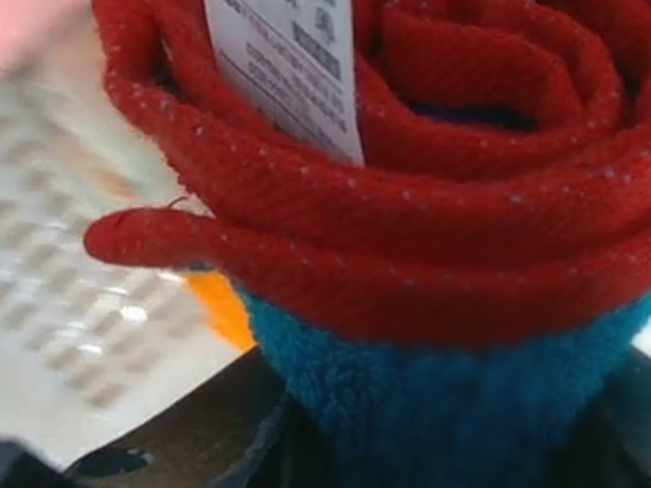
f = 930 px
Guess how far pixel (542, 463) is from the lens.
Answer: ~10.0 centimeters
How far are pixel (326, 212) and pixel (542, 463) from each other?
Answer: ~4.1 centimeters
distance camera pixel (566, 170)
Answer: ~7.9 centimeters
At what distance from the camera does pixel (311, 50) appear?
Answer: ~8.1 centimeters
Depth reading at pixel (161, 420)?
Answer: ~9.0 centimeters
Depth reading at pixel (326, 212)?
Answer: ~8.0 centimeters
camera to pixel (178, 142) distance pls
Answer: ~8.6 centimeters
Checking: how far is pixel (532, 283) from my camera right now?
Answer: ~7.8 centimeters
